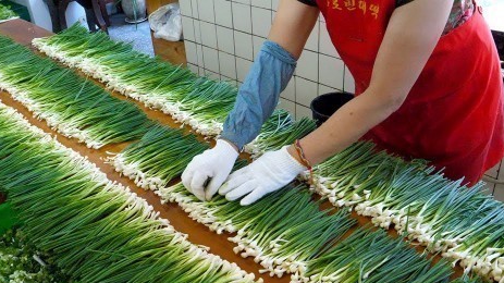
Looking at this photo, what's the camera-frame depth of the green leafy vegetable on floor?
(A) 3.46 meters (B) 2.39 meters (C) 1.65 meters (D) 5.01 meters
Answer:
(C) 1.65 meters
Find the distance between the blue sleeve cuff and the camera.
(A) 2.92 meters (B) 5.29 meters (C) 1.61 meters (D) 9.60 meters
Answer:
(C) 1.61 meters
